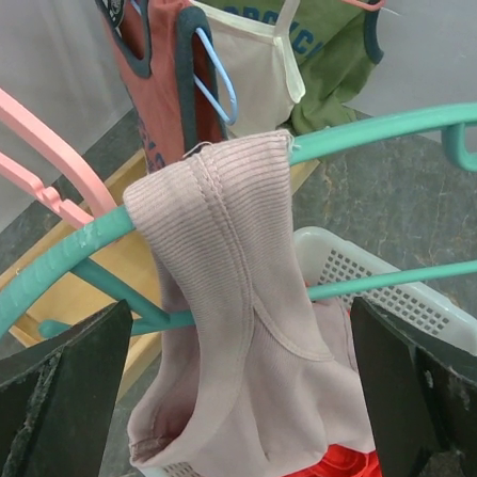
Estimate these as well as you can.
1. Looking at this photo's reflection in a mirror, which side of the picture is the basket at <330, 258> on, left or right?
left
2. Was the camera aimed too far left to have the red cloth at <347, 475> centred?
yes
